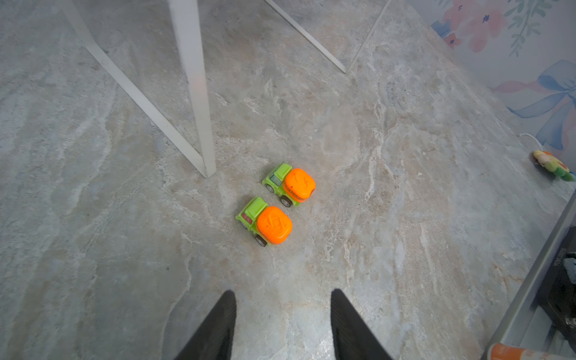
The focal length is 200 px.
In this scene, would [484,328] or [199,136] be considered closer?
[199,136]

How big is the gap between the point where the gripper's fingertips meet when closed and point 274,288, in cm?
10.3

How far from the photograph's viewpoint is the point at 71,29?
0.773 feet

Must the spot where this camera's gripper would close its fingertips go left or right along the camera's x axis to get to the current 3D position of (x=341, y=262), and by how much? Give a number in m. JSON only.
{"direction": "right", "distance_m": 0.063}

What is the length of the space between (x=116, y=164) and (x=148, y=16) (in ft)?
0.705

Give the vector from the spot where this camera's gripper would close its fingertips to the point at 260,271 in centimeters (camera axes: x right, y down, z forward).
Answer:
(-2.1, 2.6, 9.7)

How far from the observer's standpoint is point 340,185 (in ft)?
0.834

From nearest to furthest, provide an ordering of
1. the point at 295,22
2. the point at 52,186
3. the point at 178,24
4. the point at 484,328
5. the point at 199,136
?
the point at 178,24 → the point at 199,136 → the point at 52,186 → the point at 484,328 → the point at 295,22

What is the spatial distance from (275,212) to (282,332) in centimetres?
9.8

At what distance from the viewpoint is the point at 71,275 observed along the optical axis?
0.507ft

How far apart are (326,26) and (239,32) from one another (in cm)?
17.8

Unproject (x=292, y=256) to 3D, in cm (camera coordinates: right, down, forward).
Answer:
(1.0, 6.8, 20.5)

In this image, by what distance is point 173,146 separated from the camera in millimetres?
215

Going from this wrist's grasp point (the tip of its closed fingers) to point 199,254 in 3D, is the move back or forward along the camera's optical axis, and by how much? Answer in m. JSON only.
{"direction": "forward", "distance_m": 0.089}

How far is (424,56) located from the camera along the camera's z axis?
0.445 m

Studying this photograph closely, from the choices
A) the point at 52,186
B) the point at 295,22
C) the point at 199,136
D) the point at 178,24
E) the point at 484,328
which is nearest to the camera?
the point at 178,24

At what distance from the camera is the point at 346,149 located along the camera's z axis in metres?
0.280

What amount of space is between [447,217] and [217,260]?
12.09 inches

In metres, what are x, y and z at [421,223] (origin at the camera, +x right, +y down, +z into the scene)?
(0.181, 0.049, 0.265)

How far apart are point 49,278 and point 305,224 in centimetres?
21.3

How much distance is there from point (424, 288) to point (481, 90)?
0.478m

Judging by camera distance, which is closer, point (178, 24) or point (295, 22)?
point (178, 24)

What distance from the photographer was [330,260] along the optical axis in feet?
0.700

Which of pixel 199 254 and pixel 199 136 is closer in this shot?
pixel 199 136

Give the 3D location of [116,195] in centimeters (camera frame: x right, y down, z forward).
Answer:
(-15.1, 1.0, 18.3)

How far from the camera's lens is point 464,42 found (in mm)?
531

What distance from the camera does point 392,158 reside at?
29.8 cm
